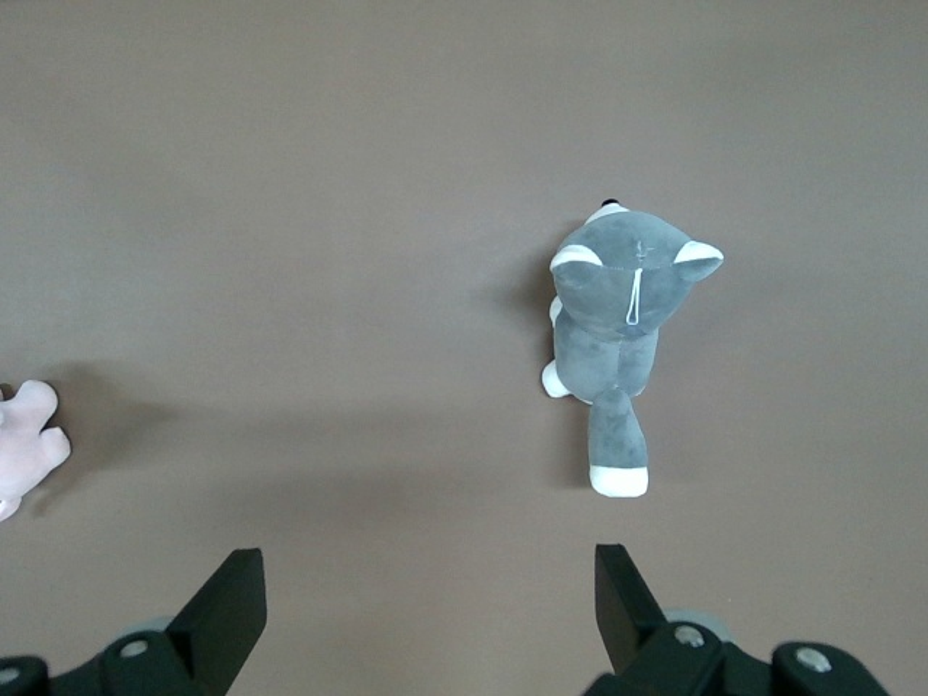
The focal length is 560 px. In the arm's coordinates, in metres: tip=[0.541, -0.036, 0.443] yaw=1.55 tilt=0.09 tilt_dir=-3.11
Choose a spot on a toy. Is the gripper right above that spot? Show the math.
Toy: at (627, 268)
Where the gripper would land: (456, 394)
Error right in the image ≈ 0.142 m
Error up in the image ≈ 0.116 m
Image right, in the arm's axes = (cos(yaw), sin(yaw)) = (cos(1.55), sin(1.55)) = (0.021, 1.000)
Image up, in the arm's axes = (-sin(yaw), cos(yaw)) = (-1.000, 0.021)
Move = error right × image right + error up × image up = 0.142 × (0.021, 1.000) + 0.116 × (-1.000, 0.021) = (-0.113, 0.144) m
Goal = tip + move = (0.541, -0.036) + (-0.113, 0.144) = (0.428, 0.108) m
Distance to move = √((-0.113)² + 0.144²) = 0.183 m
Lined up (within 0.02 m)? 0.183 ≥ 0.02, so no
